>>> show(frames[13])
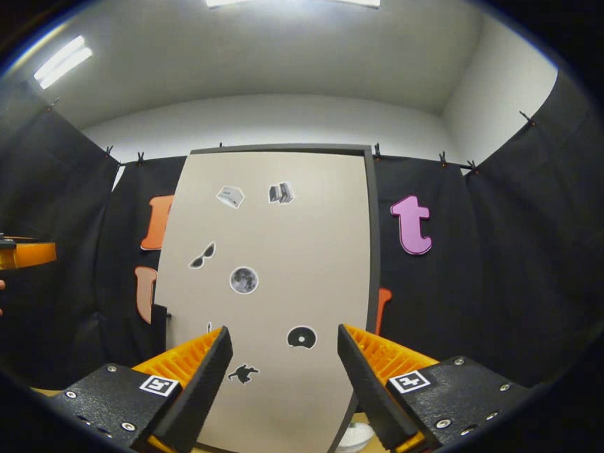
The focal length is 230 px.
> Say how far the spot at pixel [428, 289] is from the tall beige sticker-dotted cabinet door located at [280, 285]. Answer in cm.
About 62.1 cm
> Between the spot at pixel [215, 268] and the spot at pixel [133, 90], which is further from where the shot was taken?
The spot at pixel [133, 90]
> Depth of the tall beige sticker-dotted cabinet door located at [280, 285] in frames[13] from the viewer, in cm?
About 36.8 cm
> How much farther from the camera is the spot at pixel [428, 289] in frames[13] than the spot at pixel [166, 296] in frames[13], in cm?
About 34.9 cm
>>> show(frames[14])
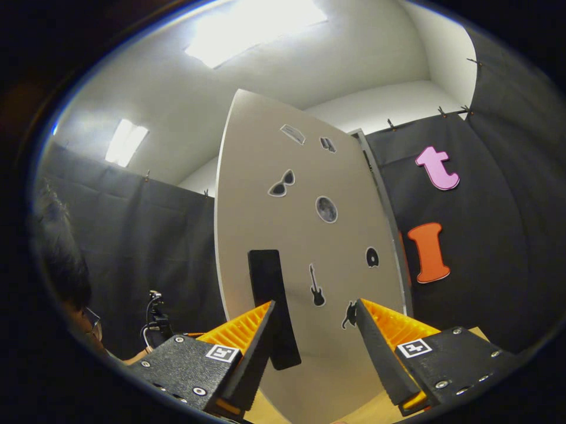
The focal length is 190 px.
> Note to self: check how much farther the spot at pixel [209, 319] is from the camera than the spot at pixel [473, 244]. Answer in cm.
About 50.0 cm
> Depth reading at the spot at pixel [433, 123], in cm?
About 53.1 cm
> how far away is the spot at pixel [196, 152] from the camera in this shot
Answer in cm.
About 219.5 cm
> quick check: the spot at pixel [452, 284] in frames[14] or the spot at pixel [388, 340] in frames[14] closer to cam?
The spot at pixel [388, 340] in frames[14]
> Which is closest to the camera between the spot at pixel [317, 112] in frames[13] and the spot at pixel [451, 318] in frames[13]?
The spot at pixel [451, 318] in frames[13]
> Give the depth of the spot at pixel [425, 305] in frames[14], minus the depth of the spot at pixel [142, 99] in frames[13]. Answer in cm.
-102.7 cm
